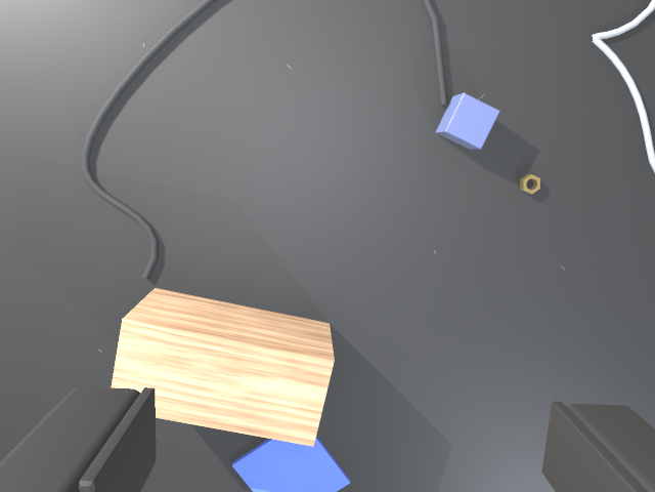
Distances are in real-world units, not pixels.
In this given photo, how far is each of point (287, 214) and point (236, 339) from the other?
0.105 meters

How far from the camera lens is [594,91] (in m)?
0.387

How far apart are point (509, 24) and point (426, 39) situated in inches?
2.37

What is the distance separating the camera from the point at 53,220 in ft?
1.275

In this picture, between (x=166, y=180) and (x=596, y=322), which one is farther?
(x=596, y=322)

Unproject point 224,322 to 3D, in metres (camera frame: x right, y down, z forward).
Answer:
(-0.071, 0.053, 0.363)

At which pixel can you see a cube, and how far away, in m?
[468, 121], 0.360 m

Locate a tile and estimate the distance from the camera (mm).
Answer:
[291,467], 429 mm

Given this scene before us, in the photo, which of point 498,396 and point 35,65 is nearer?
point 35,65

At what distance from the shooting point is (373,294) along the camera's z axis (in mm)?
409

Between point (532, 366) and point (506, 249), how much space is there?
0.330 feet

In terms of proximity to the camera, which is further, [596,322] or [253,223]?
[596,322]

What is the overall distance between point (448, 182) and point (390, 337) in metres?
0.128

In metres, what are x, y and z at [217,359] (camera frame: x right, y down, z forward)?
(-0.070, 0.072, 0.336)

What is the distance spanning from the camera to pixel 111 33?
1.201ft

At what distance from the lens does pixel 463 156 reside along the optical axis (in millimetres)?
392

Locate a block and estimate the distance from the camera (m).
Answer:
(227, 365), 0.337 m

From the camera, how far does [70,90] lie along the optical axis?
1.221 feet

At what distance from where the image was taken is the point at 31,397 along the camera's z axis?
0.413 meters

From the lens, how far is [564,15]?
376 mm

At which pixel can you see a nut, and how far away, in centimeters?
[526,179], 39.1 centimeters
